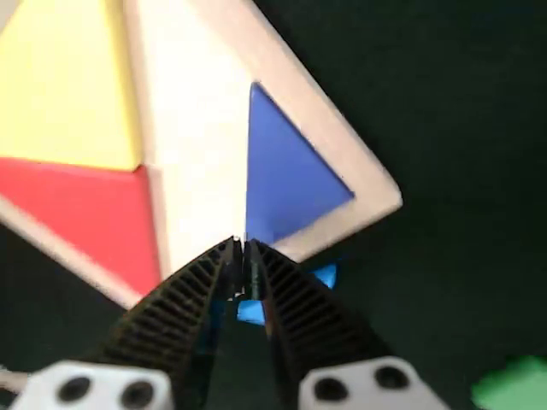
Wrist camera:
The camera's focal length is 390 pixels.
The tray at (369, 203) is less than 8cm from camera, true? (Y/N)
N
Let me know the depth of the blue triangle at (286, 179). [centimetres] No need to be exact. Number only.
13
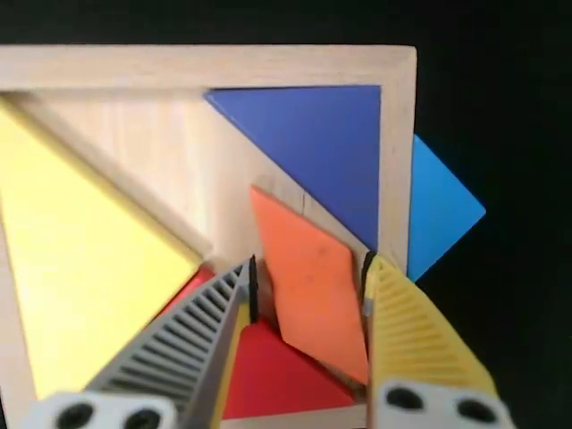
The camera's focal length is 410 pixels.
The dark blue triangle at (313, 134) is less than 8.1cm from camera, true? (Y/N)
N
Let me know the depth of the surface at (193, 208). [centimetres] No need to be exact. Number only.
13
